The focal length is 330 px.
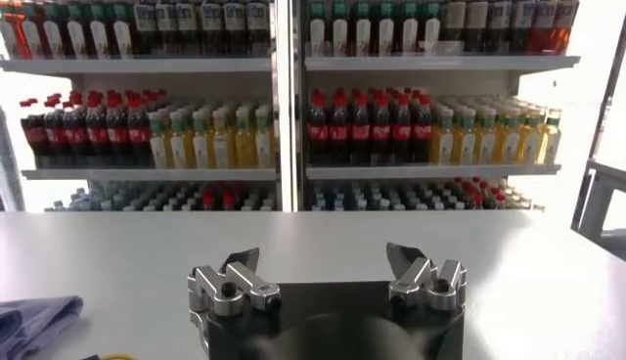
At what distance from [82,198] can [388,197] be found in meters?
1.21

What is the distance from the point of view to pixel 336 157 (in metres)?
1.12

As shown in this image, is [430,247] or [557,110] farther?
[557,110]

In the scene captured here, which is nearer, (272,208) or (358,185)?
(272,208)

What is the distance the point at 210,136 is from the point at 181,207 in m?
0.30

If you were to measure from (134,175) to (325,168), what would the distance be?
2.156ft

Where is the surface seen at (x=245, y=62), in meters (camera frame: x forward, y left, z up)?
(1.021, 0.224, 0.384)

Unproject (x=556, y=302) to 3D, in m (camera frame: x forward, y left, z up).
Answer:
(0.365, -0.271, -0.135)

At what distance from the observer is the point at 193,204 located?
3.956 ft

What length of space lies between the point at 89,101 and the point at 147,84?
27.5cm

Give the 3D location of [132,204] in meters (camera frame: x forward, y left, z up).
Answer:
(1.216, 0.695, -0.079)

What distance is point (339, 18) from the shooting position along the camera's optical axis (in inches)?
40.44

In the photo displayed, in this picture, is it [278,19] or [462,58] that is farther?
[462,58]

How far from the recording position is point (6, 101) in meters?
1.53

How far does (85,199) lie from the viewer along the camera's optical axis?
126.2cm

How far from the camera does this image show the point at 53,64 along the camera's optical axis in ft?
3.39

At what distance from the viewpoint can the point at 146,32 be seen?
3.384ft

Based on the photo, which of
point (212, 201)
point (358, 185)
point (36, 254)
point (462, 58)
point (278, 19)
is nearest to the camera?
point (36, 254)

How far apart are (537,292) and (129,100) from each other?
1.25 metres

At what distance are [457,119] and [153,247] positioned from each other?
994 millimetres

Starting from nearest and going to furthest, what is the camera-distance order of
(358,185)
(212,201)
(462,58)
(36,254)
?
(36,254) < (462,58) < (212,201) < (358,185)

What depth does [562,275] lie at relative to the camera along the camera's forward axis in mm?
412

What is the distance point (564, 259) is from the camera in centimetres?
44.6
